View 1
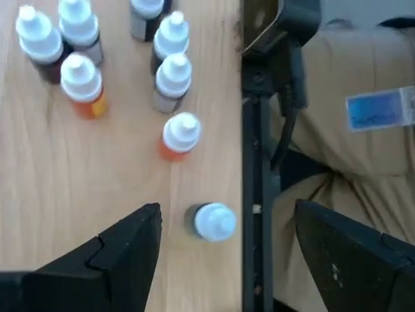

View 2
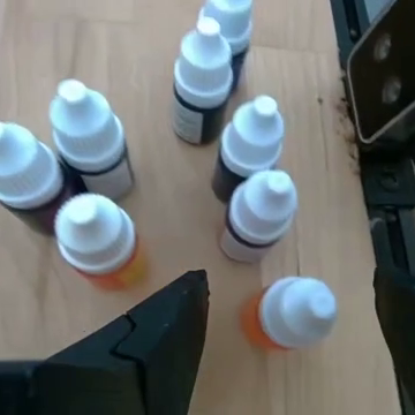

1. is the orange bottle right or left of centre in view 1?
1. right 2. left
2
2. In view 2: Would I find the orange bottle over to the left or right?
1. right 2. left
1
